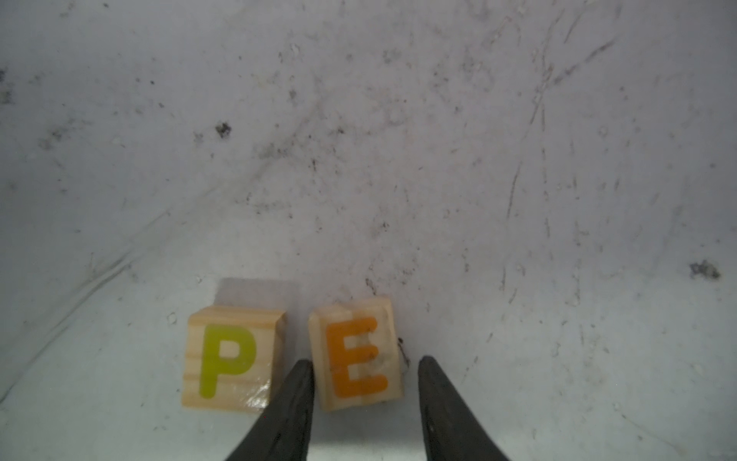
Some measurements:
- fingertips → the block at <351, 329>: 19 millimetres
